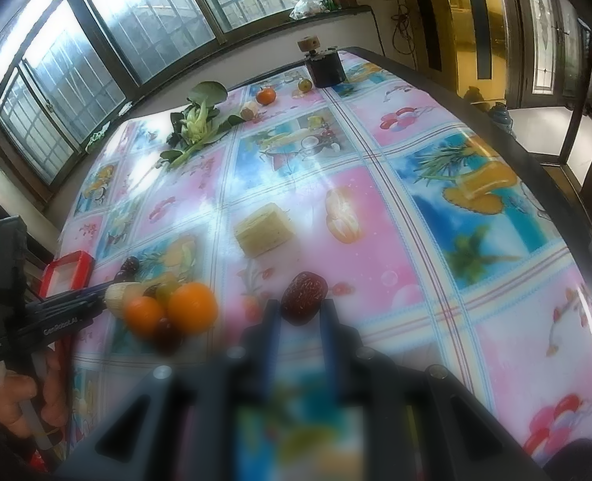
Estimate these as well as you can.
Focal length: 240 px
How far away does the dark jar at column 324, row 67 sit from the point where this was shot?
Looks like 309 mm.
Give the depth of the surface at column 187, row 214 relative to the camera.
Roughly 246 mm from the viewpoint.
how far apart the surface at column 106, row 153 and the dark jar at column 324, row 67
roughly 542 mm
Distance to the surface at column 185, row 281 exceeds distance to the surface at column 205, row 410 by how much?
Around 141 mm, I think.
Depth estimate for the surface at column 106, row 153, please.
It's 444 mm away.
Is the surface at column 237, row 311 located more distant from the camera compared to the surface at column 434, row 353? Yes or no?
Yes.
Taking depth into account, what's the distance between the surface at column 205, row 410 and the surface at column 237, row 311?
I get 108 mm.
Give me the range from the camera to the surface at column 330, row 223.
171 mm from the camera.
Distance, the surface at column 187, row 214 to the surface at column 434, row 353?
Roughly 254 mm.
